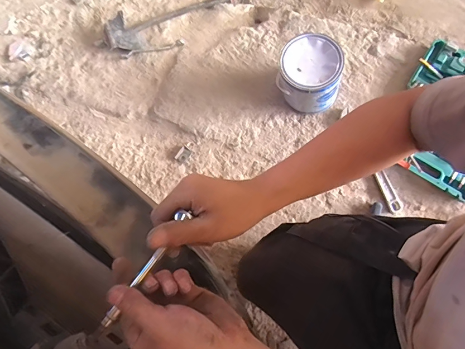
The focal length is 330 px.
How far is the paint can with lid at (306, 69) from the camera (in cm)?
85.7
